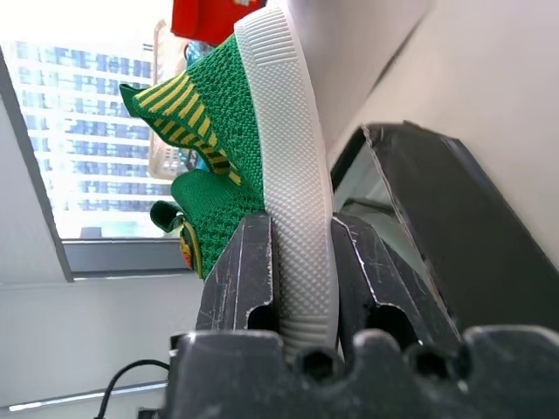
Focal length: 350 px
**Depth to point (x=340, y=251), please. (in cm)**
7.6

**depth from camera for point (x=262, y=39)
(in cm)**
10.3

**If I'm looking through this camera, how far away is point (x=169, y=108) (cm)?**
12.2

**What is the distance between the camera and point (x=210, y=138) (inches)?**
4.5

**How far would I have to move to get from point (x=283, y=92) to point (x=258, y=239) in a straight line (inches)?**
1.8

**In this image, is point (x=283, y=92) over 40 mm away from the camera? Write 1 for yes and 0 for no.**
1

